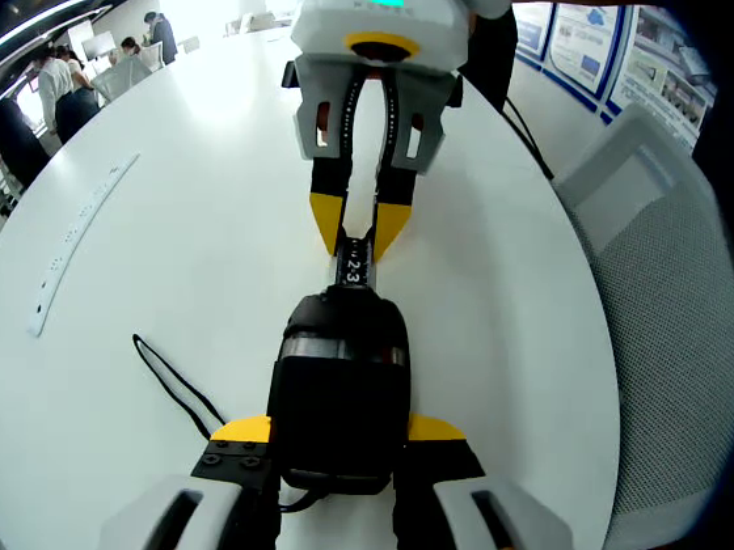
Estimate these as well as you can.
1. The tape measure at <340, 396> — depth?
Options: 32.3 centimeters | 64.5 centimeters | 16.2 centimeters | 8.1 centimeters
8.1 centimeters
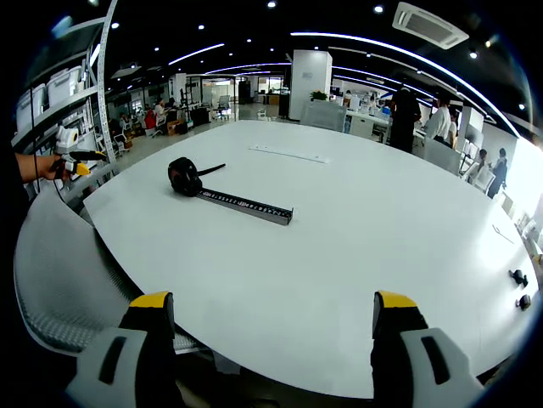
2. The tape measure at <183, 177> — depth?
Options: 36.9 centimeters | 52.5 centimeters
36.9 centimeters
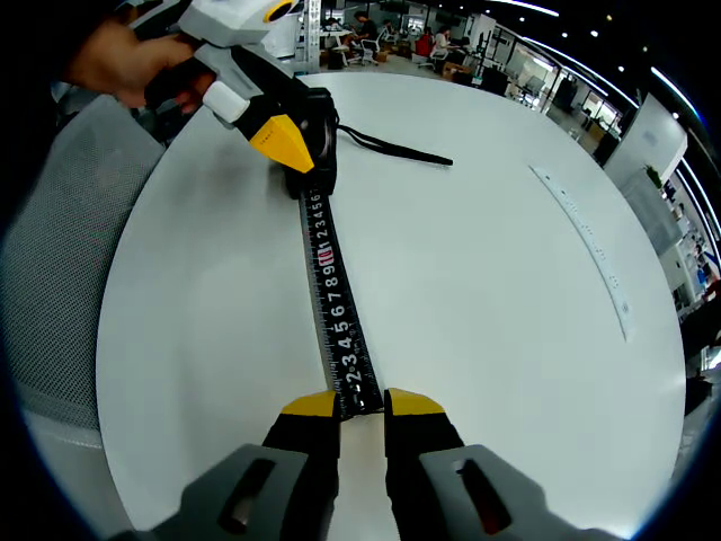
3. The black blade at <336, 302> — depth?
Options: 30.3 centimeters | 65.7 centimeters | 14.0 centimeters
14.0 centimeters
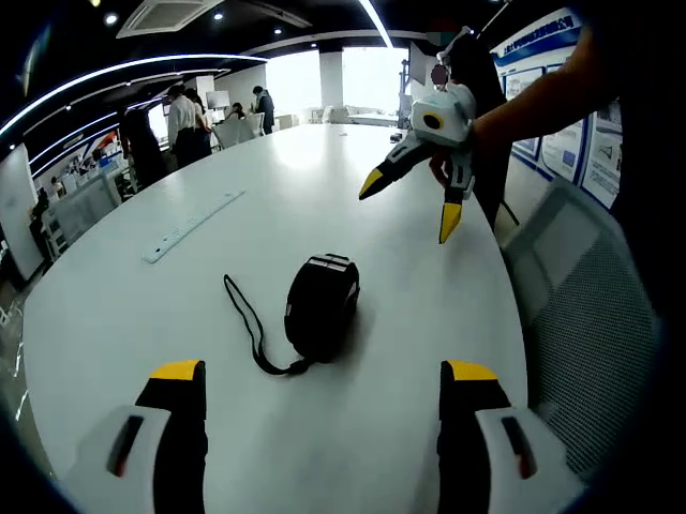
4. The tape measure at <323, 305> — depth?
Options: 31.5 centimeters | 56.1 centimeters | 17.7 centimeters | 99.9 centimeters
17.7 centimeters
